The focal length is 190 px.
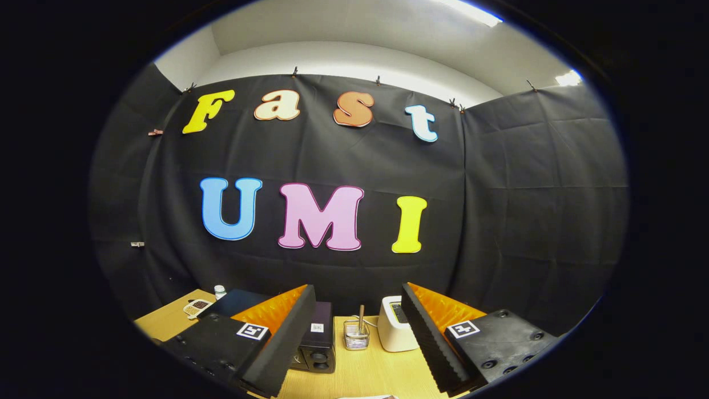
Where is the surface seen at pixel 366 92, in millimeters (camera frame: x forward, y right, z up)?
(859, 56, 666)

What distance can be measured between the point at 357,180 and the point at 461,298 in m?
0.946

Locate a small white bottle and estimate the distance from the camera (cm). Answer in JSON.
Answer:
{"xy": [220, 291], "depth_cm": 43.6}

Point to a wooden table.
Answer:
(362, 378)

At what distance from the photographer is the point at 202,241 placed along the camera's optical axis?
65.0cm

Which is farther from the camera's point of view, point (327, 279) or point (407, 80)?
point (407, 80)

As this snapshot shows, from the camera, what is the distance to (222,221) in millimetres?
681

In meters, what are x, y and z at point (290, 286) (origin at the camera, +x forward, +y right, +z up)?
(0.710, -0.289, -0.438)

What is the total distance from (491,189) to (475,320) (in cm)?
98.7

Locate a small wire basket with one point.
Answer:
(356,336)

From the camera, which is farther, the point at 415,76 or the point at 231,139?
the point at 415,76

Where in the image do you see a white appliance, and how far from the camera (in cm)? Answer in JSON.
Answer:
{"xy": [393, 331], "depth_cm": 37.1}

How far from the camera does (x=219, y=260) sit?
659mm

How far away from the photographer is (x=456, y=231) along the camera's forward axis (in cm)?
88.1

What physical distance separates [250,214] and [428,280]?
0.931m

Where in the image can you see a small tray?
(197, 307)

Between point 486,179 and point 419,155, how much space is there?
0.402 meters

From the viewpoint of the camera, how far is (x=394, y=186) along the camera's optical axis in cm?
83.3

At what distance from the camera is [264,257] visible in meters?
0.705

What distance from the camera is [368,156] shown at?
2.707 feet

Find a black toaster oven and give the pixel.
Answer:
[317, 340]

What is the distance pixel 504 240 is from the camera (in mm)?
672
